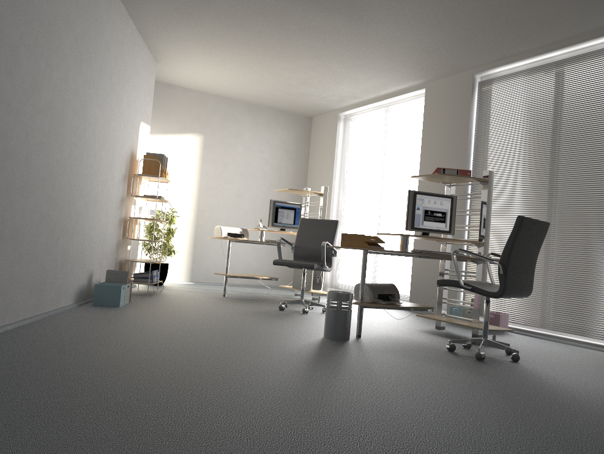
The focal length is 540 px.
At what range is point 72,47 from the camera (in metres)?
4.27

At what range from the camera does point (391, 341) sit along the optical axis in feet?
14.4

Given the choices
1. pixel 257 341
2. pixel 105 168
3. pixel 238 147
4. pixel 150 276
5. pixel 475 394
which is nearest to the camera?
pixel 475 394

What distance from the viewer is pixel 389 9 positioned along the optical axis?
5083 millimetres

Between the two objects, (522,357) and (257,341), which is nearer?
(257,341)

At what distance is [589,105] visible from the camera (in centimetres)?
524

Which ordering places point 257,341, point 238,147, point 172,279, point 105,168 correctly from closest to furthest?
point 257,341 < point 105,168 < point 172,279 < point 238,147

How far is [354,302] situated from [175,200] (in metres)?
4.58

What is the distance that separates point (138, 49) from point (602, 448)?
19.5ft

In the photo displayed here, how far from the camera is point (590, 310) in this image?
5043 mm

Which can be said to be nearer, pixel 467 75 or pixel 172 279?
pixel 467 75

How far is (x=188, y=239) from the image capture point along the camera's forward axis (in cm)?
840

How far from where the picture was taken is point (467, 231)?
6.43 metres

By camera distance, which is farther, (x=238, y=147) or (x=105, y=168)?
(x=238, y=147)

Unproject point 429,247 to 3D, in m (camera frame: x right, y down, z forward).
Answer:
(1.61, 0.26, 6.80)

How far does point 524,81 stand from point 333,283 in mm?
4164

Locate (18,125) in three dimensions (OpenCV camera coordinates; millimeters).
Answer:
(-1810, -644, 3471)

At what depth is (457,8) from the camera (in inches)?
194

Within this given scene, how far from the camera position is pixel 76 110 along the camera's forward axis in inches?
176

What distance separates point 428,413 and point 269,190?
6.93 meters

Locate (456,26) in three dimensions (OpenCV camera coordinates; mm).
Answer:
(1526, -1972, 5324)

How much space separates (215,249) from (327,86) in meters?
3.08

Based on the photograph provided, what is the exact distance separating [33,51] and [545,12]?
424cm
